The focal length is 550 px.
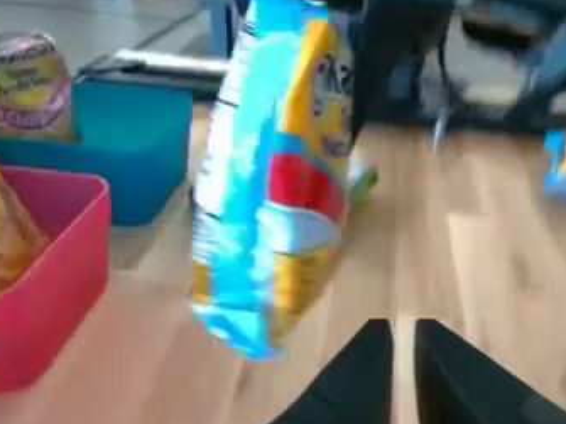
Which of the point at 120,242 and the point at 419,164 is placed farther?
the point at 419,164

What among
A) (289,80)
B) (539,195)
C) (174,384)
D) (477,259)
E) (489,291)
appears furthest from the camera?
(539,195)

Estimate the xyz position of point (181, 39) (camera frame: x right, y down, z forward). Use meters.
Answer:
(-0.697, -1.212, 4.097)

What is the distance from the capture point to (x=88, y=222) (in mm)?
326

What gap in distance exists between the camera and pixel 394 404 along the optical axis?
0.283 m

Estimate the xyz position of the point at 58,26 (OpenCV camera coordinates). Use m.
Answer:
(-1.569, -1.308, 4.217)

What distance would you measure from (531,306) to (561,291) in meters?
0.035

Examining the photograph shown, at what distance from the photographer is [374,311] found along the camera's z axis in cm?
35.0

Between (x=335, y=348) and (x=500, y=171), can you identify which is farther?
(x=500, y=171)

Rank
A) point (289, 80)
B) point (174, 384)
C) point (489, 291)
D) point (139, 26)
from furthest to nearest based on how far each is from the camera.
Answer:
point (139, 26) → point (489, 291) → point (174, 384) → point (289, 80)

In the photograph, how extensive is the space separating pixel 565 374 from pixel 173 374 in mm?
226

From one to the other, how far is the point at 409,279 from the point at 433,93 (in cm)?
35.2

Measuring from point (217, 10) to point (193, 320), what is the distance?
1462 mm

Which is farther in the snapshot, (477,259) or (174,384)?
(477,259)

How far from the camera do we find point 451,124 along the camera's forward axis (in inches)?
24.88

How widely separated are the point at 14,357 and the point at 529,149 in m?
0.532

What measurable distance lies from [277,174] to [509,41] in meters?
0.144

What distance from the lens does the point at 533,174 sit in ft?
1.765

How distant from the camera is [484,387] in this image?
0.071 metres

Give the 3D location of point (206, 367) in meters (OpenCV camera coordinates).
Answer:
(-0.042, 0.087, 0.307)

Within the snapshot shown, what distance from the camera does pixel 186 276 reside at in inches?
15.08

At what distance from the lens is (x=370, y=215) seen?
0.459 m

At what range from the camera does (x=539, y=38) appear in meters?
0.222
